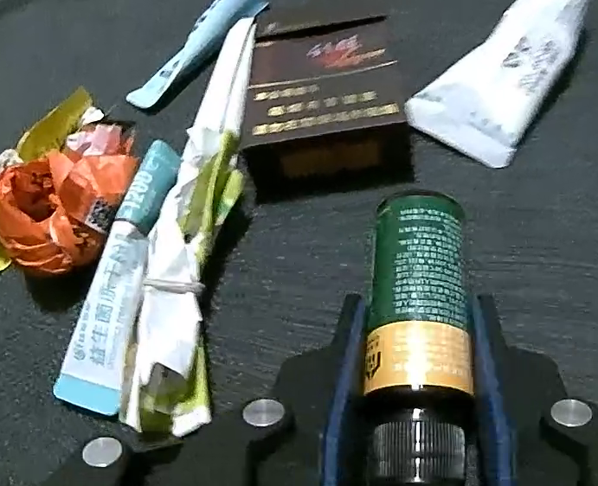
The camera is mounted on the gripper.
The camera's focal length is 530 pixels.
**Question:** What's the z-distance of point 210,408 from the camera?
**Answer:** 5.2in, roughly.

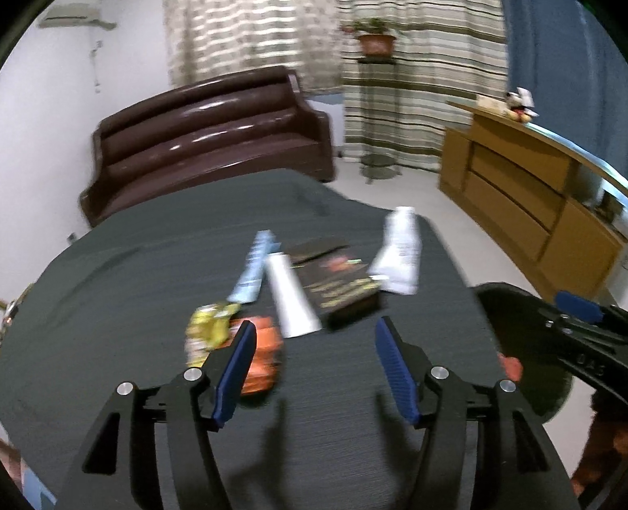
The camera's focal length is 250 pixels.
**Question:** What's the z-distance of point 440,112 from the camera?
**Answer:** 57.3in, roughly.

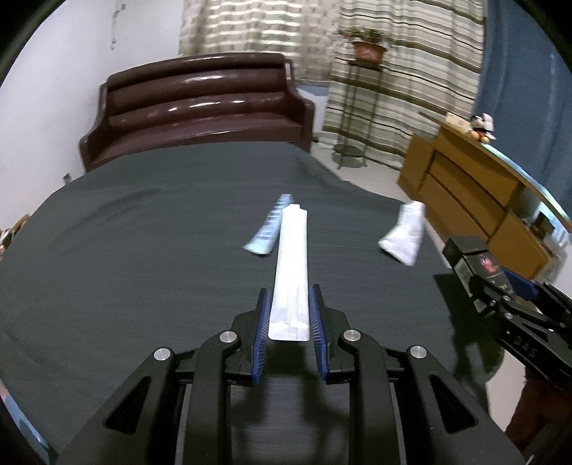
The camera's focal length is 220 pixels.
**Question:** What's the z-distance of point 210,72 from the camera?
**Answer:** 55.7in, roughly.

